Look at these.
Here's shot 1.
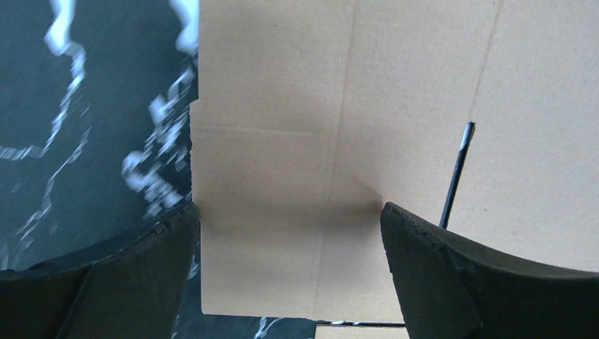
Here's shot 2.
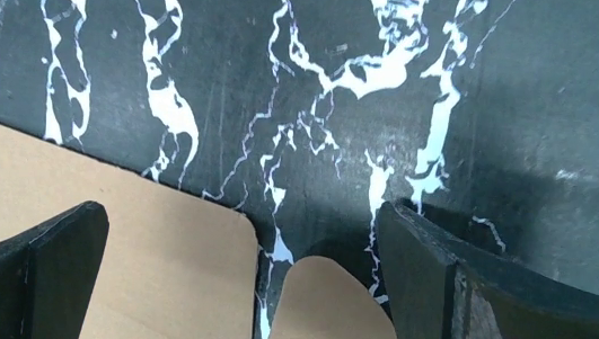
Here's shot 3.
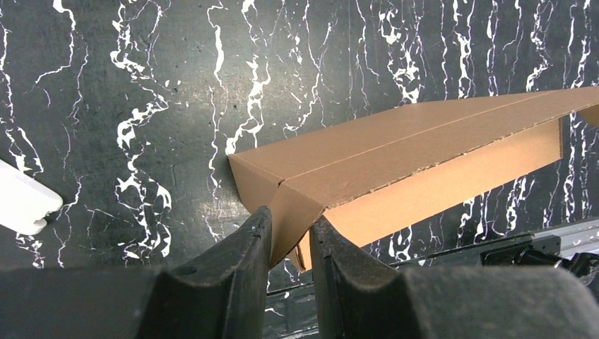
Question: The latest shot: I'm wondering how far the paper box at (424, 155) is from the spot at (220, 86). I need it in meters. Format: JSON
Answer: {"estimate_m": 0.249}

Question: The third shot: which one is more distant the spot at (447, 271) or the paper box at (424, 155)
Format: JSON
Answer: {"estimate": "paper box at (424, 155)"}

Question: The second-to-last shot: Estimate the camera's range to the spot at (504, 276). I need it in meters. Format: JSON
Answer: {"estimate_m": 0.091}

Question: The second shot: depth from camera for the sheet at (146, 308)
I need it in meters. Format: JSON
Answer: {"estimate_m": 0.197}

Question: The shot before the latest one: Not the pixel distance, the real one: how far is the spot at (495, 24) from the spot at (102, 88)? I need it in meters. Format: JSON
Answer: {"estimate_m": 0.152}

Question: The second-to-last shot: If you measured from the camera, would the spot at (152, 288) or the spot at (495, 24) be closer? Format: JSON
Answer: {"estimate": "spot at (495, 24)"}

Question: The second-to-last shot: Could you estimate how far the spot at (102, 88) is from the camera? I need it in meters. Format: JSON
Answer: {"estimate_m": 0.202}

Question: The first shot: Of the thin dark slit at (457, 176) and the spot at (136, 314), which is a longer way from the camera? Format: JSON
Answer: {"estimate": "thin dark slit at (457, 176)"}

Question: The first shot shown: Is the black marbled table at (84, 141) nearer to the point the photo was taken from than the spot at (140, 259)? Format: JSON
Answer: {"estimate": false}

